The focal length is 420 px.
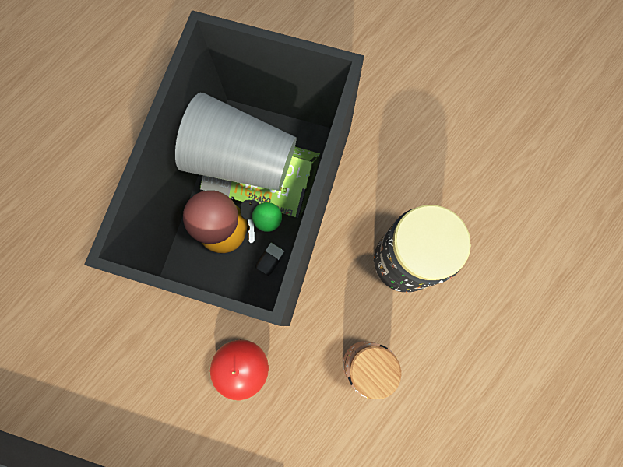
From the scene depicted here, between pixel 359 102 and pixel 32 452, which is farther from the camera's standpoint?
pixel 359 102

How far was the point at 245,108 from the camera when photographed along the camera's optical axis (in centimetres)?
62.5

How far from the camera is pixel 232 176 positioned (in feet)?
1.484

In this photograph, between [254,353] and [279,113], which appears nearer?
[254,353]

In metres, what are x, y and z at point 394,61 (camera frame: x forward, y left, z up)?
(0.644, -0.128, 0.266)

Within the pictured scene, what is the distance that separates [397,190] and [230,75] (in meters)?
0.279

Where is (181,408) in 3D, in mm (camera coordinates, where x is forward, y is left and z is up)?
(538, 167, -225)

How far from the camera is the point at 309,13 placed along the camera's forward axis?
663 mm

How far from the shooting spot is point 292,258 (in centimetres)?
40.7

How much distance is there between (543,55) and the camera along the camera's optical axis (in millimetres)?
645

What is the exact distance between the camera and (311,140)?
0.613 metres

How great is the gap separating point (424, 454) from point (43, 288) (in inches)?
21.57

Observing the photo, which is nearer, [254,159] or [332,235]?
[254,159]

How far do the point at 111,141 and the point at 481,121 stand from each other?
54.9cm

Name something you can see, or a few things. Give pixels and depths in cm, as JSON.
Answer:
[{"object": "jar", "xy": [371, 370], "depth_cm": 45.7}, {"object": "ball", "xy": [210, 216], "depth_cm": 45.6}, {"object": "plug", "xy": [269, 259], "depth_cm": 56.4}]

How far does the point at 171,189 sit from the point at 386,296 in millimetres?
314

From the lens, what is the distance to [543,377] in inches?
21.41

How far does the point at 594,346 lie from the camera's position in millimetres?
552
